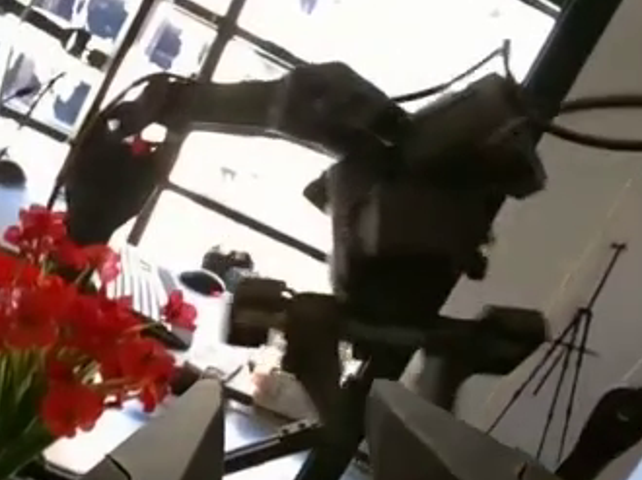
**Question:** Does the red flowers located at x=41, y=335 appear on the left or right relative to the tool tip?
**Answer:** left

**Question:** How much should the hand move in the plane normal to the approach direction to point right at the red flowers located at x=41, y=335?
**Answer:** left 5.6 inches / down 4.2 inches

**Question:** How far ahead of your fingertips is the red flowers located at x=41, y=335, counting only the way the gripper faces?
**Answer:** around 11.2 inches

